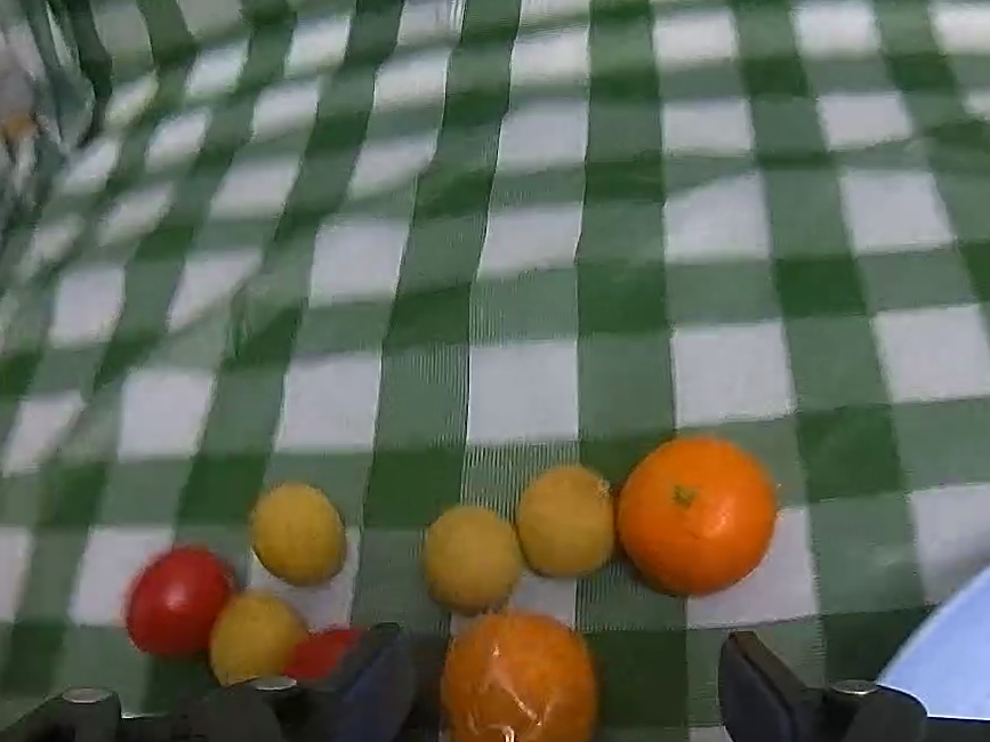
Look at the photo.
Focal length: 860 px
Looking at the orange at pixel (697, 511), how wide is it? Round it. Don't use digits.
Four centimetres.
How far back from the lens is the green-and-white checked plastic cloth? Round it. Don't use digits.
Twenty-eight centimetres.
